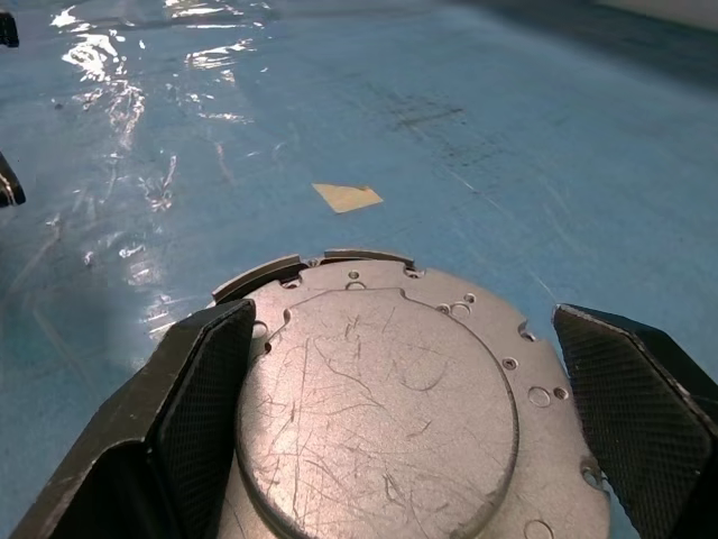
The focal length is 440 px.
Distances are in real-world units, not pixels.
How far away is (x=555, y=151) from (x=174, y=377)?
0.24 metres

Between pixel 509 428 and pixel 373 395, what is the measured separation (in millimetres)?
25

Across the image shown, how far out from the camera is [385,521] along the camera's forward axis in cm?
6.7

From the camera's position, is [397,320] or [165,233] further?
[165,233]

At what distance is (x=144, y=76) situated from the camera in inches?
12.78

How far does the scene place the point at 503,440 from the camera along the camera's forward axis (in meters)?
0.08

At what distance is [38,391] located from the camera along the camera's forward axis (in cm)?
14.1

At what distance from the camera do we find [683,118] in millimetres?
276

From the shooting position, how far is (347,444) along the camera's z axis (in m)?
0.08

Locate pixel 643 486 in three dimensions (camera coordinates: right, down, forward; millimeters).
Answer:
(45, 33, 69)

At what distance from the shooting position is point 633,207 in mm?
210

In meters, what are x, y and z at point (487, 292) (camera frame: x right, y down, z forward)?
(0.032, 0.005, 0.109)

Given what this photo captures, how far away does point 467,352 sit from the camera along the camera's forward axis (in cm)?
9.0

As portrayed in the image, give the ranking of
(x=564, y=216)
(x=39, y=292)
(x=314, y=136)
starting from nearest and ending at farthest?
(x=39, y=292) → (x=564, y=216) → (x=314, y=136)

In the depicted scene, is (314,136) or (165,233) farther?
(314,136)

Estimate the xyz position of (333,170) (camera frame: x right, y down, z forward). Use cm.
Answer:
(-1.2, -5.3, 23.2)

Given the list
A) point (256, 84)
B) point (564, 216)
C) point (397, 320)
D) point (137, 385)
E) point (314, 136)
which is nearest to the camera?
point (137, 385)

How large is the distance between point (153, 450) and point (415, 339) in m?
0.05

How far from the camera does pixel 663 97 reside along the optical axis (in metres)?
0.30

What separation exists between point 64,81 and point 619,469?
1.306 ft

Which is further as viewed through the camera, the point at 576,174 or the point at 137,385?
the point at 576,174

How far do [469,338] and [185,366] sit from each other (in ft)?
0.18

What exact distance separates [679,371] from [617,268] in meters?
0.13
